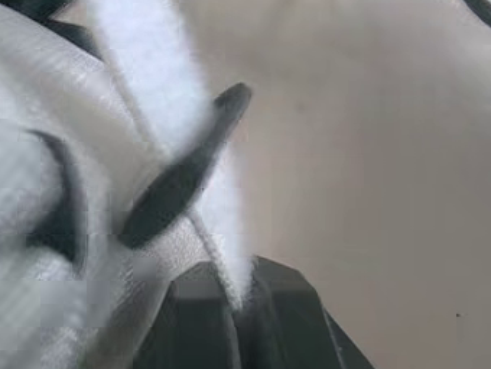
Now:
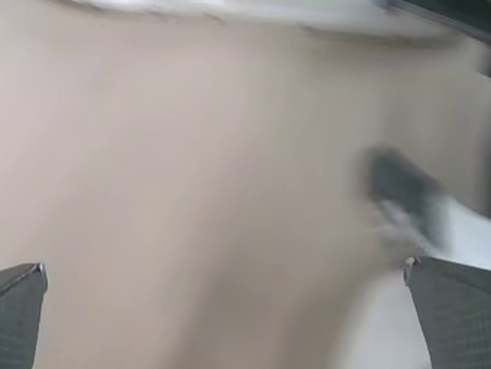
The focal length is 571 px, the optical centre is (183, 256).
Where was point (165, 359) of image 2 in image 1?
out of view
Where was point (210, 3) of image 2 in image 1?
out of view
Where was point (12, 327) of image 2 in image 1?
on the gripper
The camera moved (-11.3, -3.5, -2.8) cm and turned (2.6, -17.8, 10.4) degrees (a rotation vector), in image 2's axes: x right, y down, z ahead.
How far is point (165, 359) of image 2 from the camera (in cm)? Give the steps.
Same point in image 1: out of view, so can't triangulate
Depth: about 18.8 cm
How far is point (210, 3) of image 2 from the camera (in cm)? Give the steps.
Same point in image 1: out of view, so can't triangulate
Depth: about 31.3 cm
